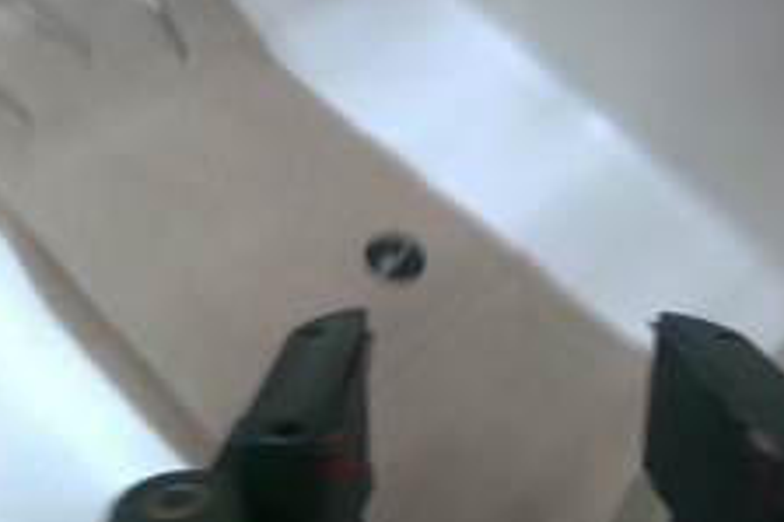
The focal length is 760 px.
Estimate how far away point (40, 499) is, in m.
0.191
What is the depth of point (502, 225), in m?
0.211
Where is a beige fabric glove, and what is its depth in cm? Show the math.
Pixel: (211, 211)
Opposite edges: (158, 387), (383, 156)
Span in the image = √((383 − 158)² + (387 − 156)²) = 322 px
Real span ≈ 8.1 cm
Distance from the camera = focal length × real span ÷ span in the image = 760 × 8.1 ÷ 322 = 19.1 cm
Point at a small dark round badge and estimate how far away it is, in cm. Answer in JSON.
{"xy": [393, 253], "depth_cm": 18.7}
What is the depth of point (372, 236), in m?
0.188
